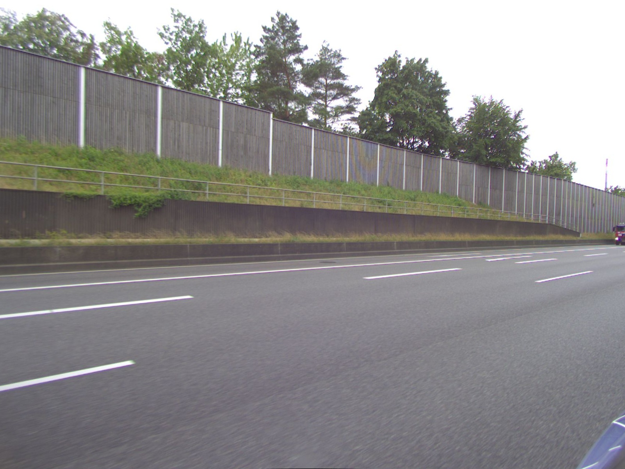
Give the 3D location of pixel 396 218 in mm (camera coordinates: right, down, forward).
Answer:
(6286, -1148, 29003)

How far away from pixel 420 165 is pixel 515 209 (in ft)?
59.0

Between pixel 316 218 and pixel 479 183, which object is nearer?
pixel 316 218

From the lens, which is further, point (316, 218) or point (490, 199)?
point (490, 199)

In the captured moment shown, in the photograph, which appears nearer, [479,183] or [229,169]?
[229,169]

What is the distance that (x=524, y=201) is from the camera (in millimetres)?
50703

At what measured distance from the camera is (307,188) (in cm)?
2715

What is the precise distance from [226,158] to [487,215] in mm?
28598

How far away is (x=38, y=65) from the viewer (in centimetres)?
202

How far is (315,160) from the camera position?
30972 millimetres

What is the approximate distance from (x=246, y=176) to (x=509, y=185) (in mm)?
37715

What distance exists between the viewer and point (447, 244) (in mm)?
31269

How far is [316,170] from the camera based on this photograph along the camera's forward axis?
102ft

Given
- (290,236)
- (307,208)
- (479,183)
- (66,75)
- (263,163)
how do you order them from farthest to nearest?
(479,183)
(263,163)
(307,208)
(290,236)
(66,75)

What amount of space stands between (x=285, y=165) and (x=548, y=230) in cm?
3774

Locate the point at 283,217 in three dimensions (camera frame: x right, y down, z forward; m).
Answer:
(-1.68, -0.95, 22.30)

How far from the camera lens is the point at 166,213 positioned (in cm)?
1804

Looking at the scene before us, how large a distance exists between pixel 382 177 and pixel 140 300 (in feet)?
100.0

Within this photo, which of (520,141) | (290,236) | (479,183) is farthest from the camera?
(520,141)

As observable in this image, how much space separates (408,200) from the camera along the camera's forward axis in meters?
30.5

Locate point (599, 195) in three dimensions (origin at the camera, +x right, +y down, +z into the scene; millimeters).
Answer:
(50129, -6502, 67481)

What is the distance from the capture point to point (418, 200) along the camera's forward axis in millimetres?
34703

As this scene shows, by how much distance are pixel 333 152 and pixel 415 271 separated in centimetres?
1930
